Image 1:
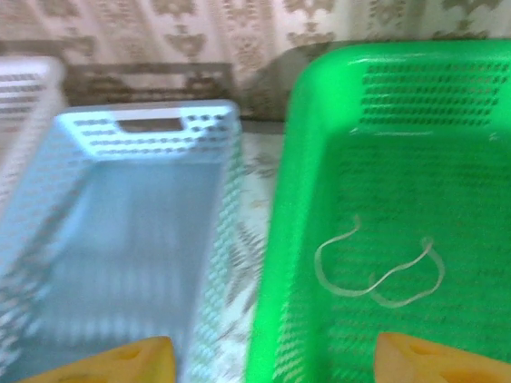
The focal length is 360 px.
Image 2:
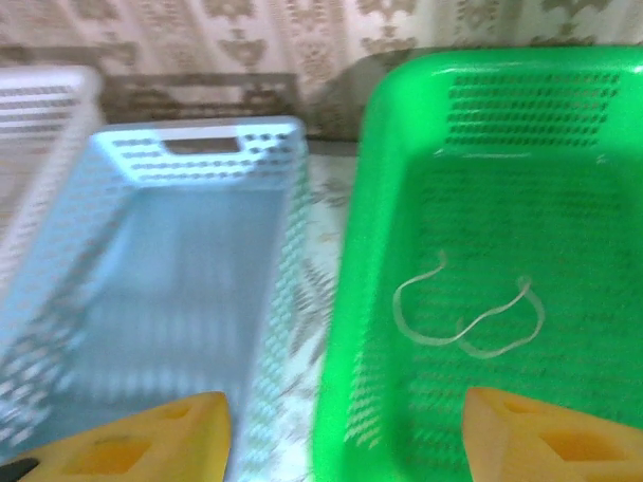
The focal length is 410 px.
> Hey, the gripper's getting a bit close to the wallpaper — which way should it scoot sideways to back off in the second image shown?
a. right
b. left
a
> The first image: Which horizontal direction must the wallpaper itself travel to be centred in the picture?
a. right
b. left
a
